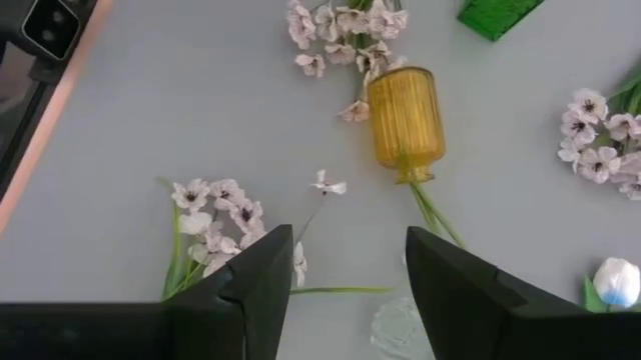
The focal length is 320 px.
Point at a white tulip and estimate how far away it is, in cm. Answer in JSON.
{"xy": [617, 278], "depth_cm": 30.6}
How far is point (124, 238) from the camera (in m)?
0.273
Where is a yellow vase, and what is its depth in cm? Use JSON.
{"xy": [402, 93], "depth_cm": 27.0}
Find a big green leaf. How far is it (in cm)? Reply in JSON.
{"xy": [593, 300], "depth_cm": 31.2}
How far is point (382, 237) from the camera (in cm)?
30.3
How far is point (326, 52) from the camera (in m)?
0.314
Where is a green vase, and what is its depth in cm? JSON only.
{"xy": [491, 15], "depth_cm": 32.5}
